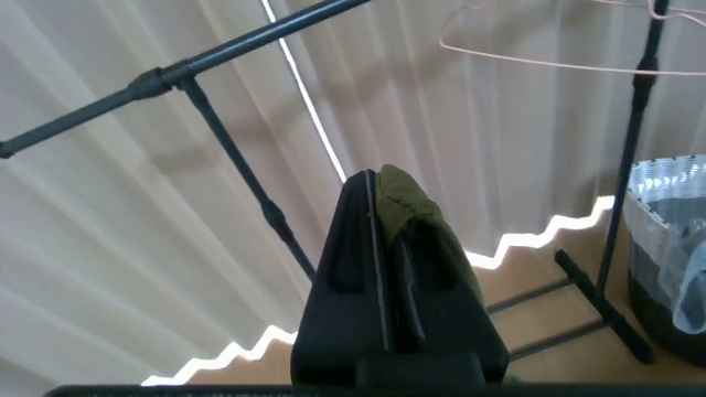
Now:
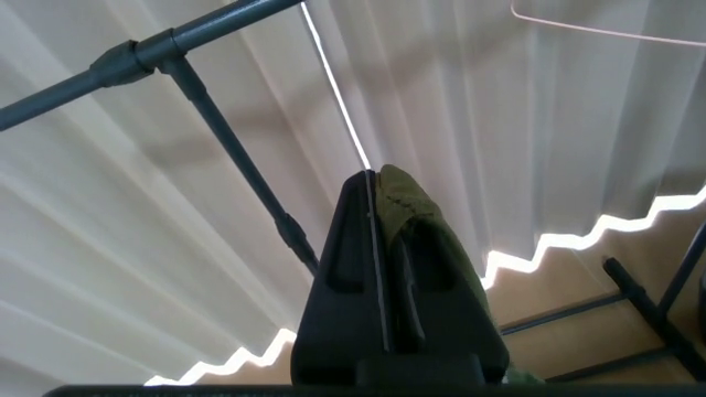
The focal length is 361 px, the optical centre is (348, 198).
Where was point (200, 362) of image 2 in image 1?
[194, 357]
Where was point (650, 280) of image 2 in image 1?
[591, 267]
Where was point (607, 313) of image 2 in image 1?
[557, 299]
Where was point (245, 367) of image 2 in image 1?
[235, 362]
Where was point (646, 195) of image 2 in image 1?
[587, 195]
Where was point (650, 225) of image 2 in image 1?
[595, 223]
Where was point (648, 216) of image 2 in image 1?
[592, 215]
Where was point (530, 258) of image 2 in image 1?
[492, 256]
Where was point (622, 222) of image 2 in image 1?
[571, 221]
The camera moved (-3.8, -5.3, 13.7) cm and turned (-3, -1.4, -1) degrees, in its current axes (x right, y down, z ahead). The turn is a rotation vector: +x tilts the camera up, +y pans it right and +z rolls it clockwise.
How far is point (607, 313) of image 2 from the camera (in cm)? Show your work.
In image 1: (557, 299)
Lens distortion: small
With the camera's turn undone = (557, 299) rotated by (3, 1.4, 1) degrees = (564, 284)
Disparity in x = 564 - 607 = -43 px
Pixels from centre = 564 - 348 = 216 px
Depth = (focal length * move right - pixels from centre * move ahead) / disparity = (361 * (-3.8) - 216 * 13.7) / (-43) = (-1371.8 - 2959.2) / (-43) = -4331 / (-43) = 100.7 cm
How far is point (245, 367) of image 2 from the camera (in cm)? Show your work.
In image 1: (235, 362)
Lens distortion: small
With the camera's turn undone = (235, 362) rotated by (3, 1.4, 1) degrees = (244, 337)
Disparity in y = 337 - 367 = -30 px
Pixels from centre = 337 - 198 = 139 px
Depth = (focal length * move down - pixels from centre * move ahead) / disparity = (361 * (-5.3) - 139 * 13.7) / (-30) = (-1913.3 - 1904.3) / (-30) = -3817.6 / (-30) = 127.3 cm
